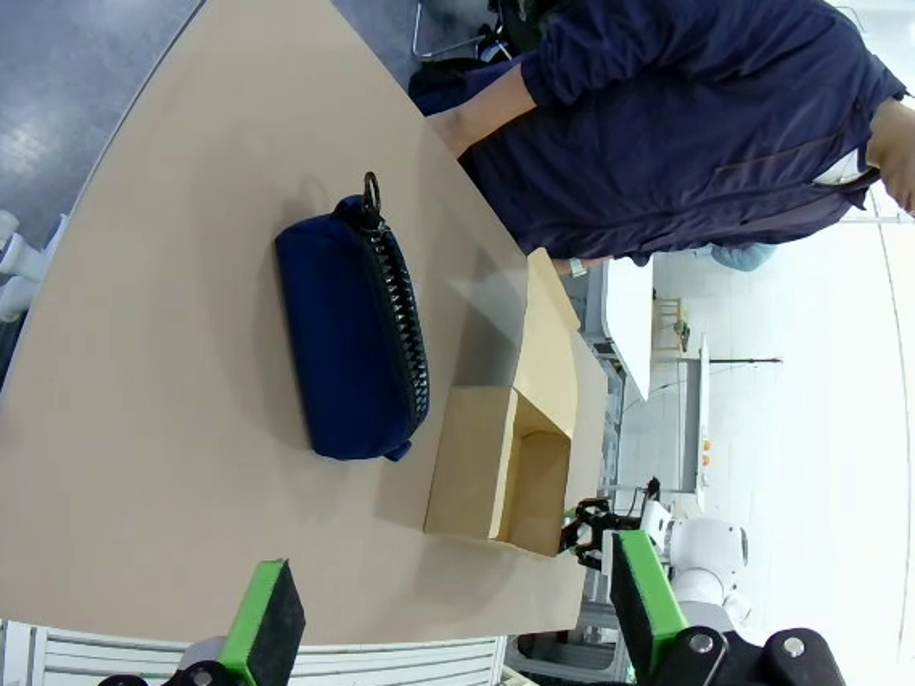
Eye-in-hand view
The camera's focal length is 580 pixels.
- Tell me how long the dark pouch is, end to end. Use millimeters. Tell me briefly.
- Judging from the image, the dark pouch is about 202 mm long.
